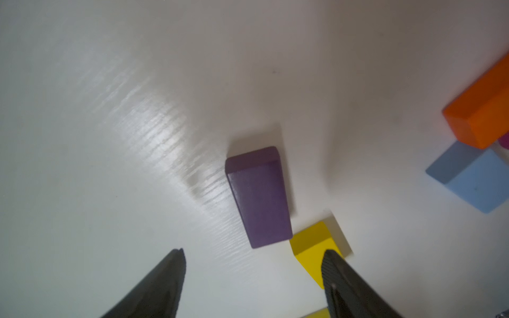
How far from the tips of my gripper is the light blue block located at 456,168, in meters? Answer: Around 0.134 m to the light blue block located at 456,168.
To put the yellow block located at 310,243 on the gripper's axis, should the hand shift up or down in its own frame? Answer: To aim directly at the yellow block located at 310,243, the end effector must shift, in its own frame, down.
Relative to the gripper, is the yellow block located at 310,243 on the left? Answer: No
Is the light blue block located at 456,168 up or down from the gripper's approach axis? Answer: For pointing at the light blue block located at 456,168, the required vertical shift in gripper coordinates is up.
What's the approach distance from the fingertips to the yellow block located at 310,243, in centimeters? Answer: 2.6 cm.
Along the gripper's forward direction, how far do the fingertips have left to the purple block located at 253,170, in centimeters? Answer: 1.7 cm more.
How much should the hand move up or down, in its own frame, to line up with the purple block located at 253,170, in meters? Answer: For the arm to point straight at the purple block located at 253,170, its up/down shift in the gripper's own frame is 0.041 m up.
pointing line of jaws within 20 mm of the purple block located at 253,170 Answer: No
